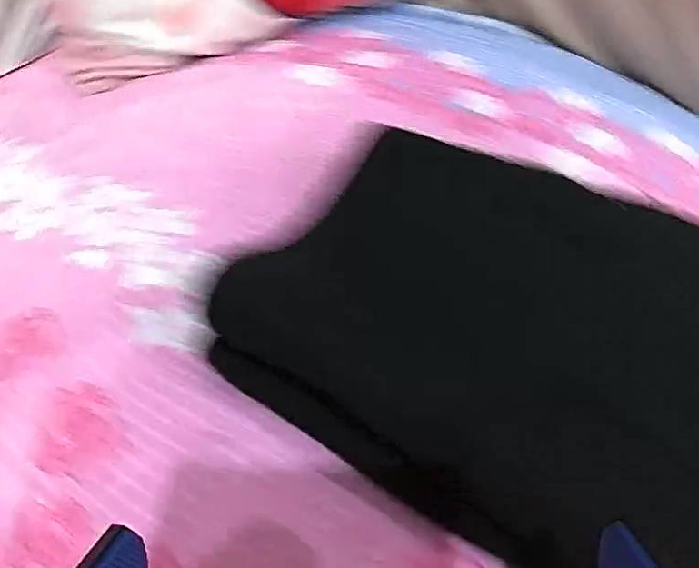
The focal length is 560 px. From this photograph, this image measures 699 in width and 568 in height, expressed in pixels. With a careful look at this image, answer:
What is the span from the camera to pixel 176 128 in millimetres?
336

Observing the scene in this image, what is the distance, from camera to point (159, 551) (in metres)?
0.149

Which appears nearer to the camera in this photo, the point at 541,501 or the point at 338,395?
the point at 541,501

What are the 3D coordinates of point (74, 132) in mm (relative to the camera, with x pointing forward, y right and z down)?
(335, -183, -107)

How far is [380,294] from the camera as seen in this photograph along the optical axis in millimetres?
189

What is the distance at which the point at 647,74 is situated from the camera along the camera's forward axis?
0.450 m

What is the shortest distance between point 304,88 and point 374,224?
0.683ft

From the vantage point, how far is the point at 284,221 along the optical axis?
0.269 m

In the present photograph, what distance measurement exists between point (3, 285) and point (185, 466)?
139 millimetres

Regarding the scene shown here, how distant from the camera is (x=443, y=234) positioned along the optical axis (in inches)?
8.42

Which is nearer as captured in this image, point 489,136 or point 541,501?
point 541,501

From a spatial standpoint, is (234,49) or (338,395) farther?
(234,49)

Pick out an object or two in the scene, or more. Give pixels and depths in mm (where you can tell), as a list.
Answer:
- black pants [601, 362]
- pink rose bedspread [28, 407]: 183 mm

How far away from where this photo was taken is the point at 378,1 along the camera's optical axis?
0.505 m

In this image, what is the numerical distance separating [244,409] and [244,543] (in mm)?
49

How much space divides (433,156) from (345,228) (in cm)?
6.4

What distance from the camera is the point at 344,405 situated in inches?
6.60

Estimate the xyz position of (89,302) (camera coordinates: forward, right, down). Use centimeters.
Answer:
(22.3, -11.2, 0.5)
